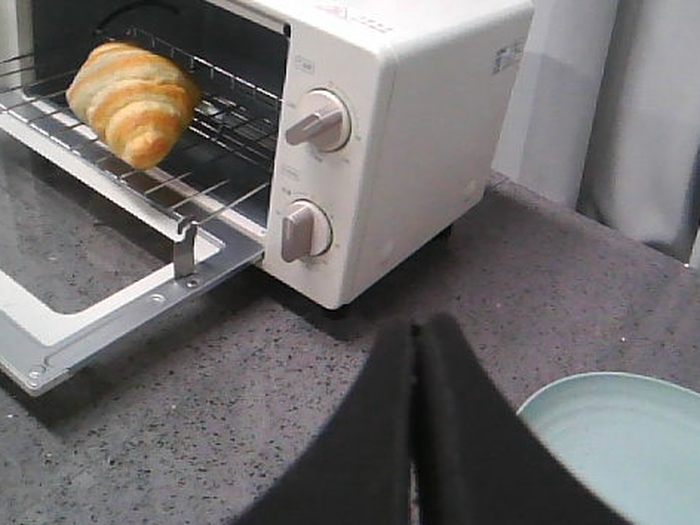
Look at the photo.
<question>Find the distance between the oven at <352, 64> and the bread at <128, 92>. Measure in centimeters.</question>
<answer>17.8 centimeters</answer>
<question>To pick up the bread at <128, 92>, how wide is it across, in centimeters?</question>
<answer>8.3 centimeters</answer>
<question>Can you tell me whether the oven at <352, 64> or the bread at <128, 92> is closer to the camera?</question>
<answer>the oven</answer>
